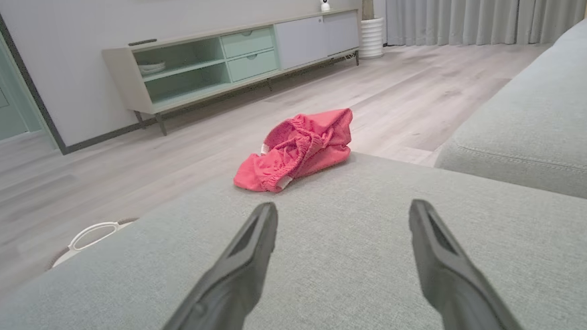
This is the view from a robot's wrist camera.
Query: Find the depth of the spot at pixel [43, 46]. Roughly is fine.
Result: 1.9 m
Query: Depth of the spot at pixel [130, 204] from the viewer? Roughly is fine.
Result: 1.4 m
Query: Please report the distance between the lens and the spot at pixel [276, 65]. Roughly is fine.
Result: 2.6 m
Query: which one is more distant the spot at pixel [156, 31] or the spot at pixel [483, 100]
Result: the spot at pixel [156, 31]
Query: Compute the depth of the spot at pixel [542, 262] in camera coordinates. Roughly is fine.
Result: 0.2 m
